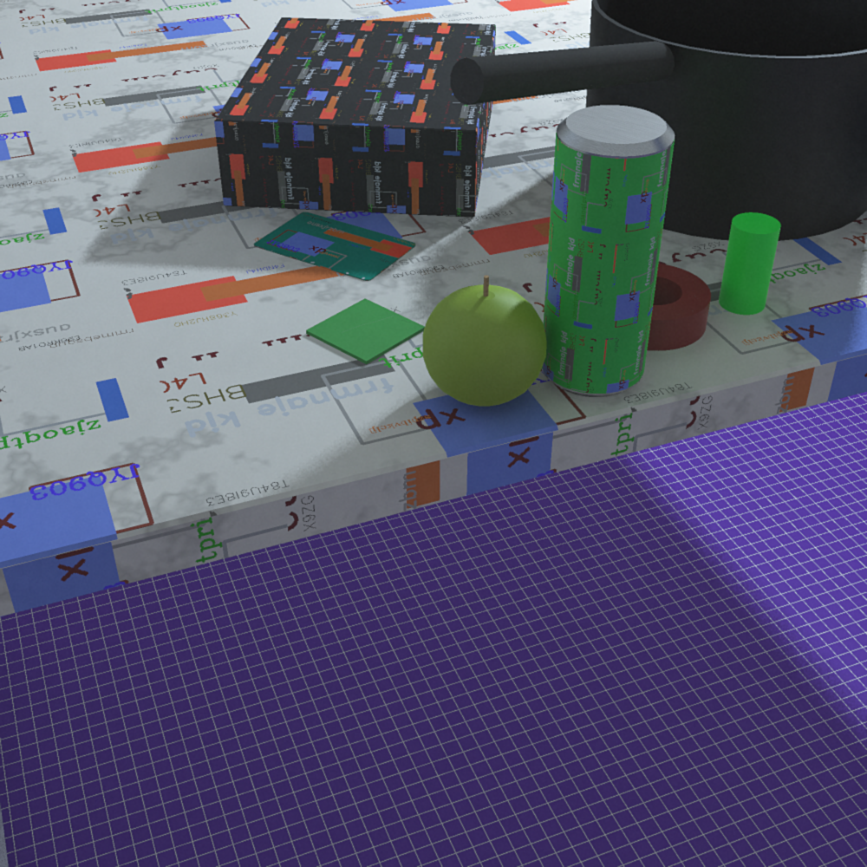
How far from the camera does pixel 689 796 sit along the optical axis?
1.311 metres

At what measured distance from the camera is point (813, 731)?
4.539ft

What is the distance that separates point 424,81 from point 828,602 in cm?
104.2

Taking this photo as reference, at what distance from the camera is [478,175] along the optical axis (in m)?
0.759

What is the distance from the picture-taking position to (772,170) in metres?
0.695

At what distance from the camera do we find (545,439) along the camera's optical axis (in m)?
0.571

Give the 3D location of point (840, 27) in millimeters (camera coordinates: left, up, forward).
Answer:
(-276, 276, 798)

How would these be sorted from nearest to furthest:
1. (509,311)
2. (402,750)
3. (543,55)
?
1. (509,311)
2. (543,55)
3. (402,750)

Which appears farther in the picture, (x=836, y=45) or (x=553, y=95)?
(x=553, y=95)

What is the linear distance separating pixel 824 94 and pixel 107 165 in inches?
18.54

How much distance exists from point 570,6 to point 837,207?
0.474m

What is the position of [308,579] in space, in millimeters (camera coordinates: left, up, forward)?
(169, -197, 1587)

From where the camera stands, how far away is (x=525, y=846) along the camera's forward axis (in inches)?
49.57

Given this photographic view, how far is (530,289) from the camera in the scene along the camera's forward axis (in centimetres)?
67.7

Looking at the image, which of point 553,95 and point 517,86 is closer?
point 517,86

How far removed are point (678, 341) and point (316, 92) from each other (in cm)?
30.5

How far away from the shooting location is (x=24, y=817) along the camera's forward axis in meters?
1.287
